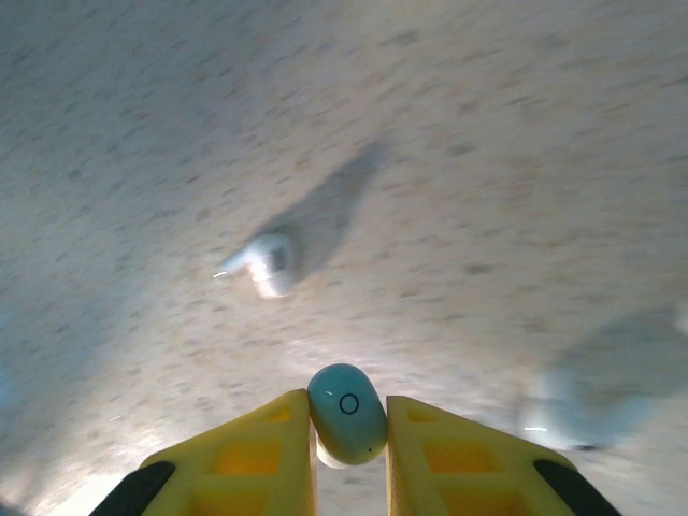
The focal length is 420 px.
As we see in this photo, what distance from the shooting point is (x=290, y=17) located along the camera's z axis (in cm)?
14.3

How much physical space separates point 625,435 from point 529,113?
0.097 metres

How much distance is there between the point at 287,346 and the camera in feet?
0.518

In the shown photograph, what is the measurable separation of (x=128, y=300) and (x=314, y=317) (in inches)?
3.59

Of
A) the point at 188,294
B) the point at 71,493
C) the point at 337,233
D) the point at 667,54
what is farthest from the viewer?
the point at 71,493

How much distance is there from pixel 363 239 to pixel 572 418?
8.0cm

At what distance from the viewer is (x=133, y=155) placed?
17.5 centimetres

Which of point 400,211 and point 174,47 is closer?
point 400,211

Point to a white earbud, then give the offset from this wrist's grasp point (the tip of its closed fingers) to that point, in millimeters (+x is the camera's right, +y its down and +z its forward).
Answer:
(268, 261), offset (-27, -35, 48)

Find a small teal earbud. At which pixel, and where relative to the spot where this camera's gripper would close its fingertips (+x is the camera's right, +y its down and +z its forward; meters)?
(346, 412), offset (-0.001, -0.005, -0.009)

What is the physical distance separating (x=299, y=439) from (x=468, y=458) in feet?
0.095

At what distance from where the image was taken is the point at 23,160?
200mm

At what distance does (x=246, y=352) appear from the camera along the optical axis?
165 mm

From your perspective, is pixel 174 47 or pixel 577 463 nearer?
pixel 577 463

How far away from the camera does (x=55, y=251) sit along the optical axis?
19.9 centimetres

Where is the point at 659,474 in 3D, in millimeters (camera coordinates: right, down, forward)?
(89, 60, 118)

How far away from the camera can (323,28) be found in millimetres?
139

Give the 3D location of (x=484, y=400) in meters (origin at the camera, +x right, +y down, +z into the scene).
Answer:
(0.044, 0.044, 0.134)

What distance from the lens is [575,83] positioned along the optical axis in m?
0.115
